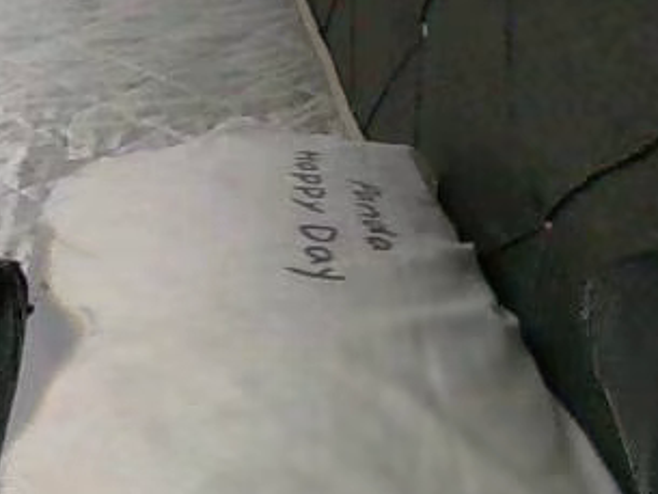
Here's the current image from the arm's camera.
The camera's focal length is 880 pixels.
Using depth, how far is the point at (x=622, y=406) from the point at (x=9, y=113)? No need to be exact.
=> 36 in
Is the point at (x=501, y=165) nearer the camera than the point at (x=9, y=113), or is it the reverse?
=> the point at (x=501, y=165)
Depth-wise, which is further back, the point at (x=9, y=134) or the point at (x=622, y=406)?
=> the point at (x=9, y=134)
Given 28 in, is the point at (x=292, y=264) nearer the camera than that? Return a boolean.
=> true
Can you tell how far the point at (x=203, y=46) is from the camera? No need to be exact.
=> 43 in
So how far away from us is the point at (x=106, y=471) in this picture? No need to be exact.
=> 15 in
